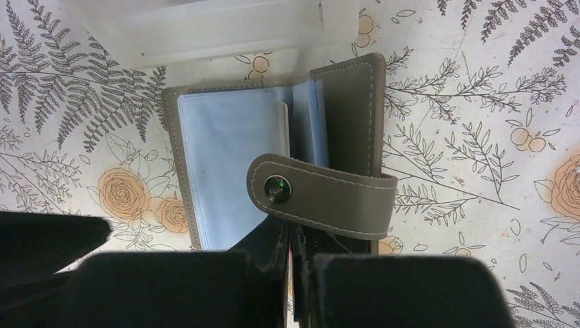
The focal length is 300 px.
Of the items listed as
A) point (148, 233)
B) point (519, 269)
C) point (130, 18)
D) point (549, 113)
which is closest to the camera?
point (130, 18)

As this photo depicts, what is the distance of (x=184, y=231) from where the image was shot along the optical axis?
0.209 meters

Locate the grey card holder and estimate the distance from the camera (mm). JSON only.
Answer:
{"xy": [349, 96], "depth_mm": 110}

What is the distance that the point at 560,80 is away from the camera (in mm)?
152

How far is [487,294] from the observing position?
31 millimetres

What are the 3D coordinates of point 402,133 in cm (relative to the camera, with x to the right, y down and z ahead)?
(6.3, -1.9, 17.0)

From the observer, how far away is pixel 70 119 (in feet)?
0.657

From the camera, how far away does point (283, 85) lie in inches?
6.81

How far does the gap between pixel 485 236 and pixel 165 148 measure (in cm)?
20.8

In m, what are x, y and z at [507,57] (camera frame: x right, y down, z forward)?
(0.112, -0.057, 0.152)

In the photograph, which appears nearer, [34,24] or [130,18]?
[130,18]

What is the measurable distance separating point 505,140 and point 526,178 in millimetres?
26

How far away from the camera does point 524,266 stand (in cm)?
17.9

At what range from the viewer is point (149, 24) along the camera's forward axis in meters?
0.133

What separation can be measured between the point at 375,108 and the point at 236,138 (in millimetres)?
98

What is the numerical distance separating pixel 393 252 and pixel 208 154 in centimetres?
13.1

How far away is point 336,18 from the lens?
126 millimetres
